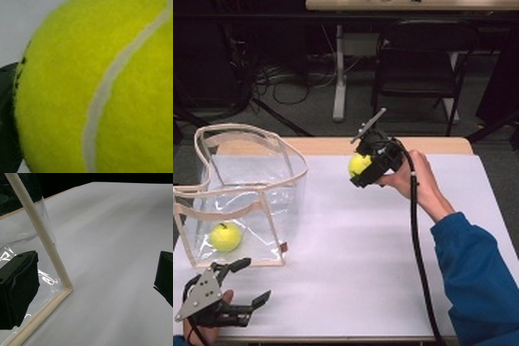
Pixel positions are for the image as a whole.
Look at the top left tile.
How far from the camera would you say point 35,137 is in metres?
0.067

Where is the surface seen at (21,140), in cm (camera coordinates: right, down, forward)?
(-1.5, 1.3, 7.4)

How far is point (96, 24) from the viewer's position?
0.062 meters

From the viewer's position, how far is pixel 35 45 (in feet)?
0.231

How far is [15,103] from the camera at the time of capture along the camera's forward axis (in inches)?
2.92

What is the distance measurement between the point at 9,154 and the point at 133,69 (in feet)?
0.137

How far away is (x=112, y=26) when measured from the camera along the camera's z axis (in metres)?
0.061

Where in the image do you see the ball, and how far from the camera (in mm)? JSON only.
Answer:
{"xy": [144, 99], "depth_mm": 57}

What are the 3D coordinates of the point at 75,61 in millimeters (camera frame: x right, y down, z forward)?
(-2, -5, 61)

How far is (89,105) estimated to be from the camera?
0.194 ft

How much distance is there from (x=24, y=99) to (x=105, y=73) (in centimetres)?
2.2

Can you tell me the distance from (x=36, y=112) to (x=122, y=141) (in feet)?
0.065

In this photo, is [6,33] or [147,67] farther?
[6,33]

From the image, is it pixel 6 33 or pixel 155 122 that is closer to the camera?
pixel 155 122

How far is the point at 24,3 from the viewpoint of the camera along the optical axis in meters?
0.274

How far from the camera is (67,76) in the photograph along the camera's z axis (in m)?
0.061

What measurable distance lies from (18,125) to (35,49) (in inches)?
0.73
